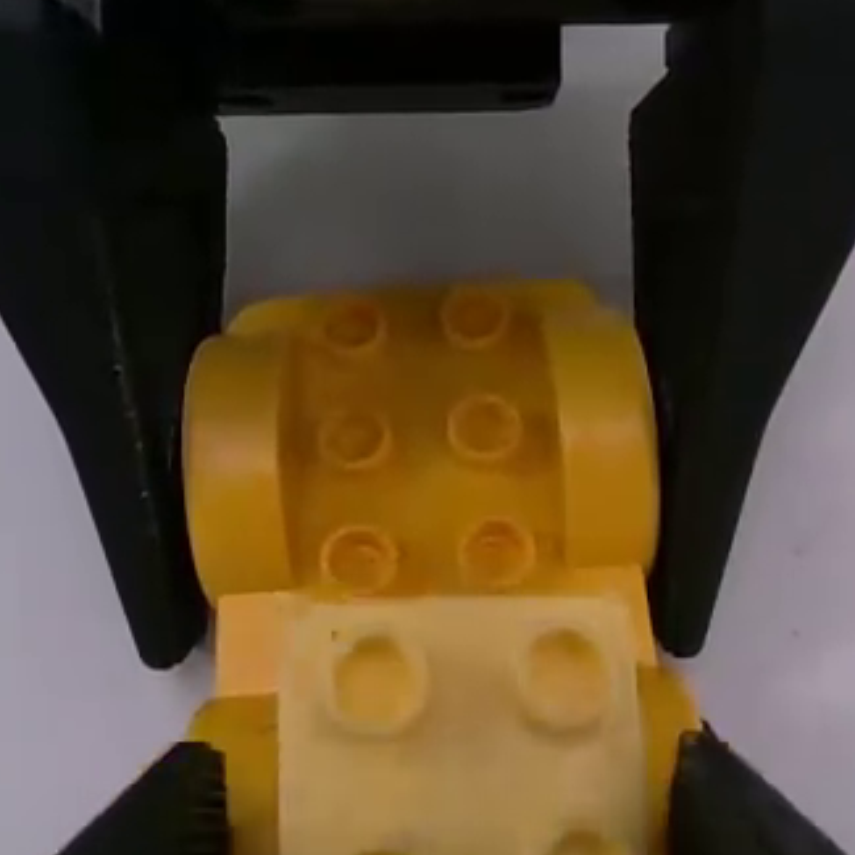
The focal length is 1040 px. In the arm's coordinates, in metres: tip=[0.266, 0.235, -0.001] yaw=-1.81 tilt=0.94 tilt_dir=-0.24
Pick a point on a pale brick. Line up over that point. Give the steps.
Pale brick: pixel (477, 785)
Where the gripper would land: (447, 795)
Gap right in the picture ≈ 0.002 m
Gap up in the picture ≈ 0.000 m
Picture right, in the arm's axes = (cos(yaw), sin(yaw)) = (cos(-1.81), sin(-1.81)) = (-0.237, -0.972)
Picture up, in the arm's axes = (-sin(yaw), cos(yaw)) = (0.972, -0.237)
Move = gap right · picture right + gap up · picture up = 0.002 · (-0.237, -0.972) + 0.000 · (0.972, -0.237) = (0.000, -0.002) m
New position = tip + move = (0.266, 0.235) + (0.000, -0.002) = (0.266, 0.233) m
Length of the move = √(0.000² + (-0.002)²) = 0.002 m
Lined up before moving (within 0.02 m)? 0.002 < 0.02, so yes
